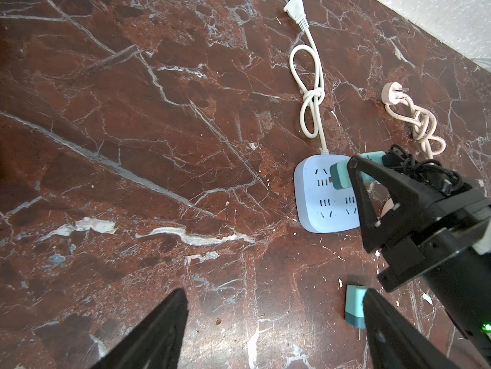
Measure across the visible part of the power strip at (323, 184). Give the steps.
Real size ≈ 9.7 cm
Opposite edges: (319, 155), (330, 232)
Size in pixels = √((330 − 319)² + (232 − 155)²) = 78 px
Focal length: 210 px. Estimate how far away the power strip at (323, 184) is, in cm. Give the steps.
Distance from the camera = focal length × real size / size in pixels = 210 × 9.7 / 78 = 26.1 cm
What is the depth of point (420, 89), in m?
0.450
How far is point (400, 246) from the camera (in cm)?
13.9
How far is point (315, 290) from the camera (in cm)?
27.8
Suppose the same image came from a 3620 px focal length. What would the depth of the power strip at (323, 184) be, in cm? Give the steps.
Distance from the camera = focal length × real size / size in pixels = 3620 × 9.7 / 78 = 450.2 cm
